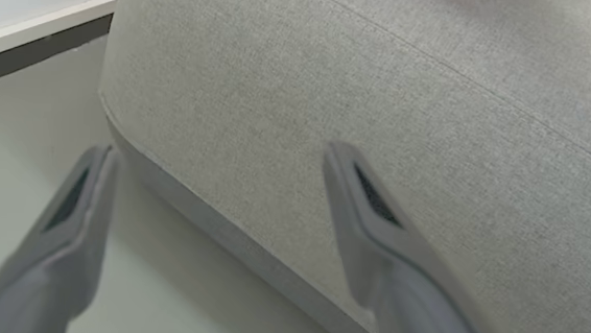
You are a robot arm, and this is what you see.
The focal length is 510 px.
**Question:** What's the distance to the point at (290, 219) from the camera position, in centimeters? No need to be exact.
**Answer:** Somewhere near 43 centimeters.

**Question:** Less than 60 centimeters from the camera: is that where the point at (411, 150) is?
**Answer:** yep

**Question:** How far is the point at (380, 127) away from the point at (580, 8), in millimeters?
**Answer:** I get 205 millimeters.

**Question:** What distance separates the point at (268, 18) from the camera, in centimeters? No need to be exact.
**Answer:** Close to 37 centimeters.

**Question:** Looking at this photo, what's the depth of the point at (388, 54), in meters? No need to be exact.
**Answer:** Estimated at 0.36 meters.

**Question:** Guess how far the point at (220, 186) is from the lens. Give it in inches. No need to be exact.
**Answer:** I'd say 18 inches.

